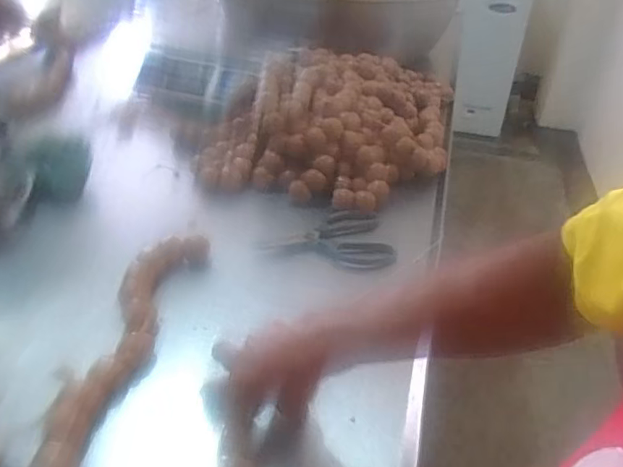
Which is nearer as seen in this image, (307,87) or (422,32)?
(307,87)

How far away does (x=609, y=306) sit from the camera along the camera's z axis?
1.031 feet

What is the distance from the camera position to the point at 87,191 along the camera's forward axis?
831 mm

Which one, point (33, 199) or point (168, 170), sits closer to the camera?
point (33, 199)

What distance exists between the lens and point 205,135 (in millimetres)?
931

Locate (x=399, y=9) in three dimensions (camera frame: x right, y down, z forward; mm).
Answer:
(198, -507, 1197)

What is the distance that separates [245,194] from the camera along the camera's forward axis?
84.2 centimetres

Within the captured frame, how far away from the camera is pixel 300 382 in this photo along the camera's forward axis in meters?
0.438

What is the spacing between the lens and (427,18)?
4.317ft

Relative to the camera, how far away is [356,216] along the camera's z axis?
79.7cm

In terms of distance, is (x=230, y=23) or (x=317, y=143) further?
(x=230, y=23)

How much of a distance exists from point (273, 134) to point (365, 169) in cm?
15.7

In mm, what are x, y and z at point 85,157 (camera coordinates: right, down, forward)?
(-375, -125, 900)

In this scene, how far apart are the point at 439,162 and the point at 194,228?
1.380ft

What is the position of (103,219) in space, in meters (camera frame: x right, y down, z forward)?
(-0.310, -0.021, 0.804)

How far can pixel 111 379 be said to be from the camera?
1.730 feet

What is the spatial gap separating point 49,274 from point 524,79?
247.8 cm

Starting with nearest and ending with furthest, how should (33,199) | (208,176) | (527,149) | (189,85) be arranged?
(33,199) < (208,176) < (189,85) < (527,149)

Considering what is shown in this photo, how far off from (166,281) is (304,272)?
0.574ft

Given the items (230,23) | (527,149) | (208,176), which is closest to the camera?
(208,176)

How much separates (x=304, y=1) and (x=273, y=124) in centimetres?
42.5

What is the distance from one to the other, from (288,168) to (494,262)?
50.9 cm

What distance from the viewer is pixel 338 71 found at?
920 millimetres
